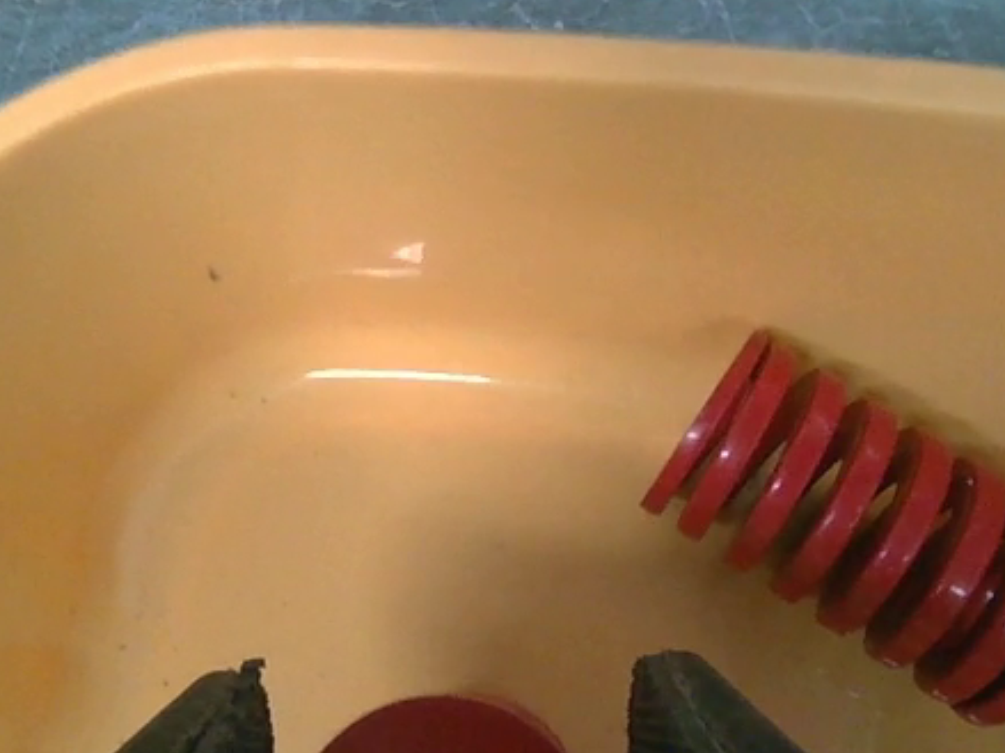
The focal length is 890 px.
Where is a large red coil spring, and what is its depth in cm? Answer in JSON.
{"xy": [971, 582], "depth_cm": 10.3}
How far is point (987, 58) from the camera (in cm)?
15.1
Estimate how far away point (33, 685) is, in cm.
12.3
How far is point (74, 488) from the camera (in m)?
0.125
